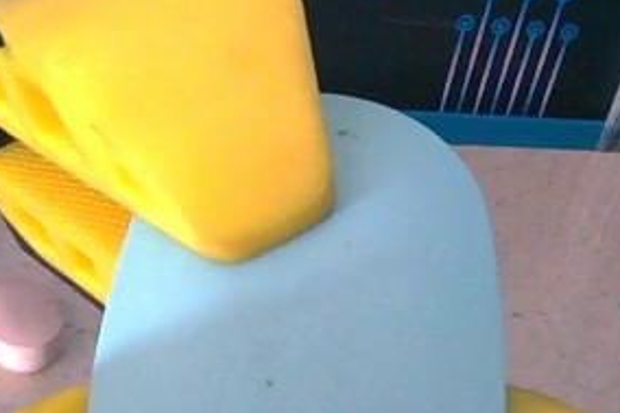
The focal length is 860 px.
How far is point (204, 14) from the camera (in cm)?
8.7
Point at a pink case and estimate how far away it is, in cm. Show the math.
Pixel: (18, 326)
Edge pixels: (12, 281), (34, 370)
Apparent span = sqrt((34 - 12)^2 + (370 - 281)^2) = 92 px
Real span ≈ 5.4 cm
Depth = focal length * real span / apparent span = 860 * 5.4 / 92 = 50.5 cm
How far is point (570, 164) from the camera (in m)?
0.795
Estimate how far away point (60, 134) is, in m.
0.098
